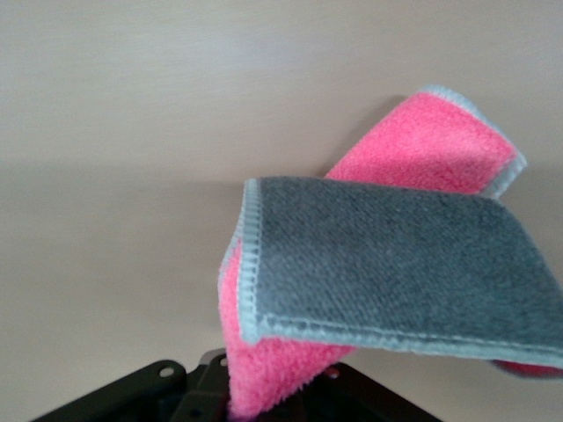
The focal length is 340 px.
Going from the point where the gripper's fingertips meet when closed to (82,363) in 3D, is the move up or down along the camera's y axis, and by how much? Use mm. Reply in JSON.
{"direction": "down", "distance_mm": 48}

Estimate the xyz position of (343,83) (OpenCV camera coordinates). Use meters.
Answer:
(0.030, -0.066, 0.172)

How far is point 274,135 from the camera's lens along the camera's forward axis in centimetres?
18.3

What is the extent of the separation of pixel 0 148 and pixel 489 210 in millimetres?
265

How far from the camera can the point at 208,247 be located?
0.674ft

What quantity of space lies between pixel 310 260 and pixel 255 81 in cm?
10.7

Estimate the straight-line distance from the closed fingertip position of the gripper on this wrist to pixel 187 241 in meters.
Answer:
0.076

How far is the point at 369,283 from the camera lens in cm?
11.2

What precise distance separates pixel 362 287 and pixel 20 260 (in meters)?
0.230

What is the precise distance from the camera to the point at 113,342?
232 millimetres

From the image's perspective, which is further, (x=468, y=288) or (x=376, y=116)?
(x=376, y=116)

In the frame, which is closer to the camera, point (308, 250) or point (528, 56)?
point (308, 250)

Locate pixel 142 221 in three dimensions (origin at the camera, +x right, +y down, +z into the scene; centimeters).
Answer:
(-8.5, 0.5, 20.6)

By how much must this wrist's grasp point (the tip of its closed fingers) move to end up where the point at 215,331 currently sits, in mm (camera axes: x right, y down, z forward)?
(-33, 18, 57)

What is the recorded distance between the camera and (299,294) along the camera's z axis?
10.8 cm

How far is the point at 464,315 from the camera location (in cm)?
10.6

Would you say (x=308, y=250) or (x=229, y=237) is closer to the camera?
(x=308, y=250)

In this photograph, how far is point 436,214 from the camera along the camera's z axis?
5.20 inches

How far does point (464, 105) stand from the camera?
0.498ft

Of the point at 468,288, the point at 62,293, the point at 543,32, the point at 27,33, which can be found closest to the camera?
the point at 468,288

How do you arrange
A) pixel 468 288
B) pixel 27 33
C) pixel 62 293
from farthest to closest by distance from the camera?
pixel 62 293 > pixel 27 33 > pixel 468 288

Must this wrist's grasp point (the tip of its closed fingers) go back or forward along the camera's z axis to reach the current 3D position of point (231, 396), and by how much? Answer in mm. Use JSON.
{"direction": "back", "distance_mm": 68}

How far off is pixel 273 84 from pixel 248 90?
0.044ft

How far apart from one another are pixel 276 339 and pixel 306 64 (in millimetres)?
134

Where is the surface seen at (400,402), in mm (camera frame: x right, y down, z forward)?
(34, 55, 97)

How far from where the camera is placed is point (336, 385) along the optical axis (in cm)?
10.4

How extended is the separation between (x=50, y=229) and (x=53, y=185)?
3.0cm
